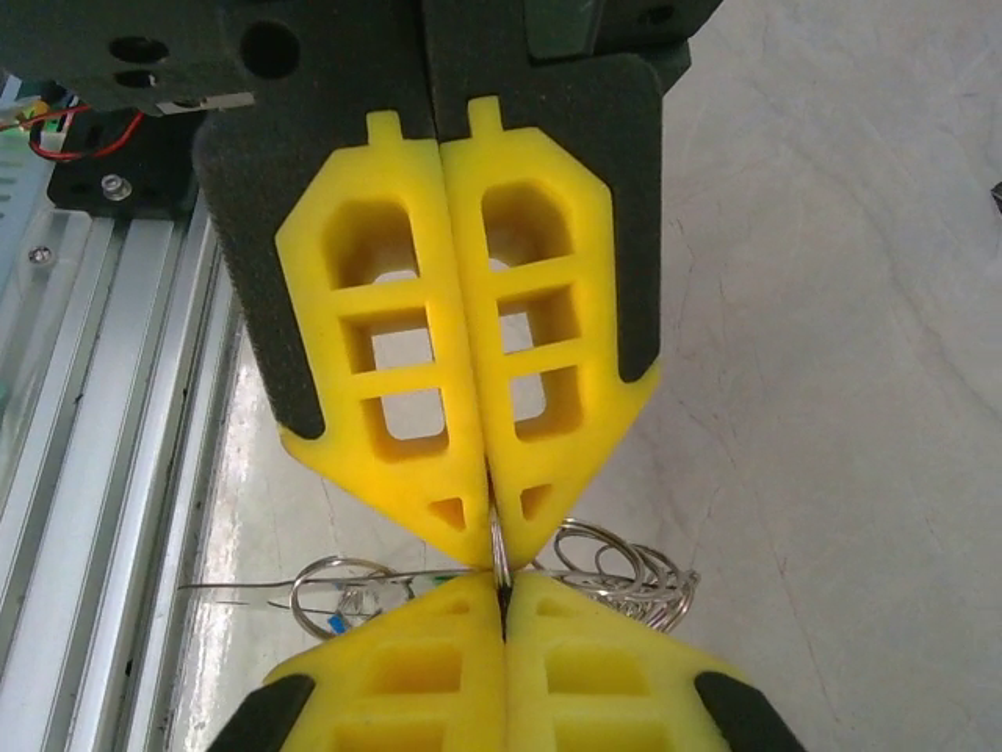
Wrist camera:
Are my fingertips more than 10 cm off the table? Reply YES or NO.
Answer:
YES
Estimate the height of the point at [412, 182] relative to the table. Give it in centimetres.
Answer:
21.9 cm
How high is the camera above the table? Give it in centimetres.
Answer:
27.6 cm
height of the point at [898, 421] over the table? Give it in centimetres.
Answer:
0.0 cm
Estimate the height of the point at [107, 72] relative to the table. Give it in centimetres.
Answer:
21.6 cm
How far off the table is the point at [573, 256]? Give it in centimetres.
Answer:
21.1 cm
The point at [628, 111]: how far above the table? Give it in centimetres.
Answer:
22.2 cm
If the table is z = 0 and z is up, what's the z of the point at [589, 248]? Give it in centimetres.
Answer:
21.1 cm
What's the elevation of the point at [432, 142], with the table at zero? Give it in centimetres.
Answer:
22.1 cm
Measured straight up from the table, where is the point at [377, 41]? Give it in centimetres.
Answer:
22.8 cm
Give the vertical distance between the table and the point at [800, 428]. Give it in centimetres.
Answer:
0.0 cm
